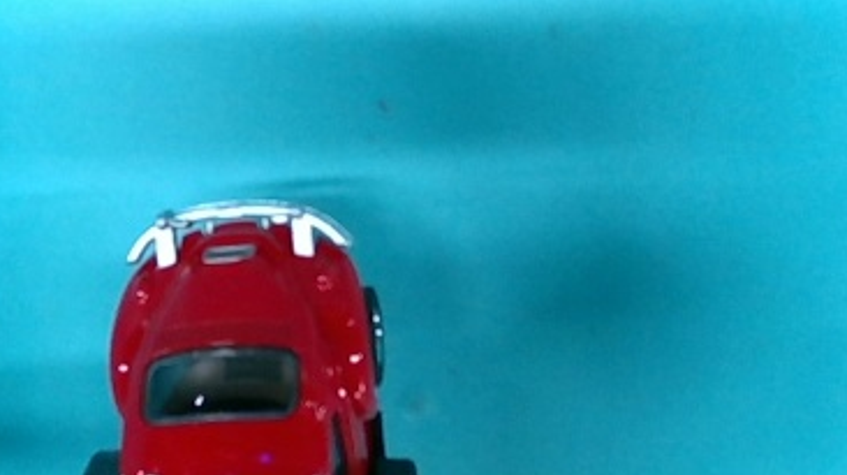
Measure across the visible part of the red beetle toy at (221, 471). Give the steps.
Real size ≈ 3.9 cm
Opposite edges: (122, 472), (372, 470)
Size in pixels = √((372 - 122)² + (472 - 470)²) = 250 px
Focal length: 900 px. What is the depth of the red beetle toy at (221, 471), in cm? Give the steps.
Distance from the camera = focal length · real size / size in pixels = 900 · 3.9 / 250 = 14.0 cm
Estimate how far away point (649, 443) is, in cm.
21.5
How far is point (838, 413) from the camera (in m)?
0.211
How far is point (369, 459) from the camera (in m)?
0.147
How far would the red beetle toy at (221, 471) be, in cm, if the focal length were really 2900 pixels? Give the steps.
Distance from the camera = focal length · real size / size in pixels = 2900 · 3.9 / 250 = 45.2 cm
